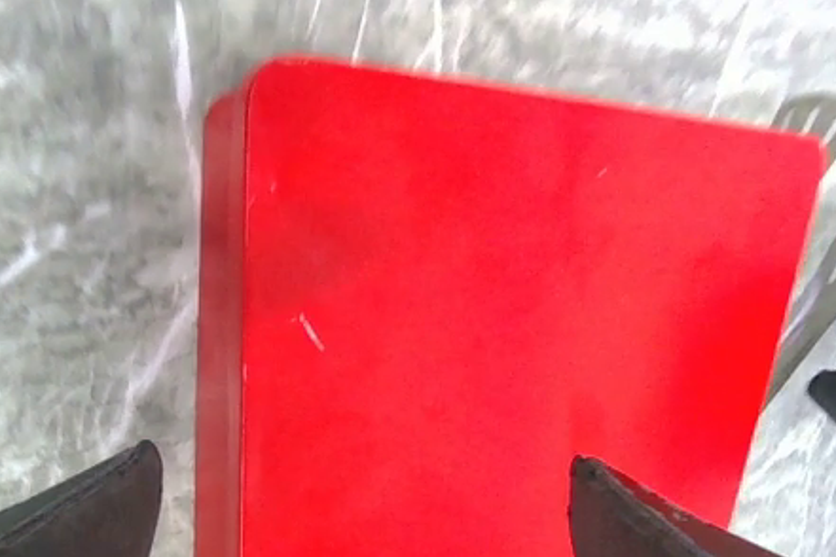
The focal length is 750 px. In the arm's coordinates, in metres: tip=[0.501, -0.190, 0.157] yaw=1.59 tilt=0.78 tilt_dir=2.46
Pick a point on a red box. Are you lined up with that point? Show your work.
Red box: pixel (472, 285)
Where the gripper would land if it went straight down: (239, 379)
Offset right in the picture ≈ 0.076 m
Offset up in the picture ≈ 0.020 m
Picture right, in the arm's axes = (cos(yaw), sin(yaw)) = (cos(1.59), sin(1.59)) = (-0.019, 1.000)
Picture up, in the arm's axes = (-sin(yaw), cos(yaw)) = (-1.000, -0.019)
Move = offset right · picture right + offset up · picture up = 0.076 · (-0.019, 1.000) + 0.020 · (-1.000, -0.019) = (-0.021, 0.076) m
New position = tip + move = (0.501, -0.190) + (-0.021, 0.076) = (0.480, -0.114) m
Length of the move = √((-0.021)² + 0.076²) = 0.079 m
Lined up (within 0.02 m)? 0.079 ≥ 0.02, so no
